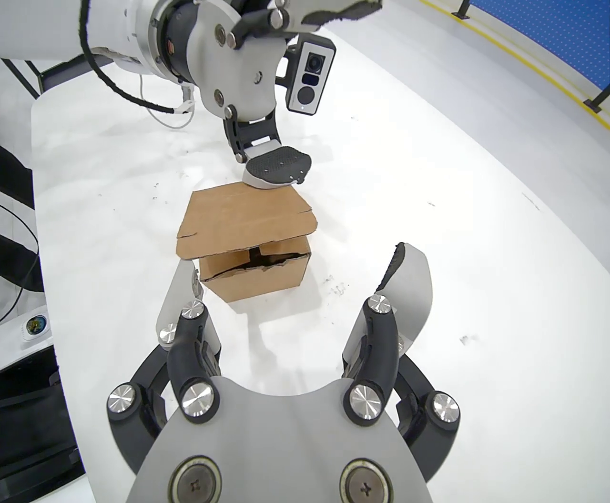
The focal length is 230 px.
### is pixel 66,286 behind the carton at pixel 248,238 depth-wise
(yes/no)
Yes.

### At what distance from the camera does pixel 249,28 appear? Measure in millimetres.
The depth is 125 mm.

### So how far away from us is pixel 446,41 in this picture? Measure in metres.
Roughly 1.697 m from the viewpoint.

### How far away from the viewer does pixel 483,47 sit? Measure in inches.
About 66.6 in from the camera.

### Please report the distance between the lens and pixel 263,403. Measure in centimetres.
Looks like 6.0 cm.

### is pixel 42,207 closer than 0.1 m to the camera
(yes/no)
No.

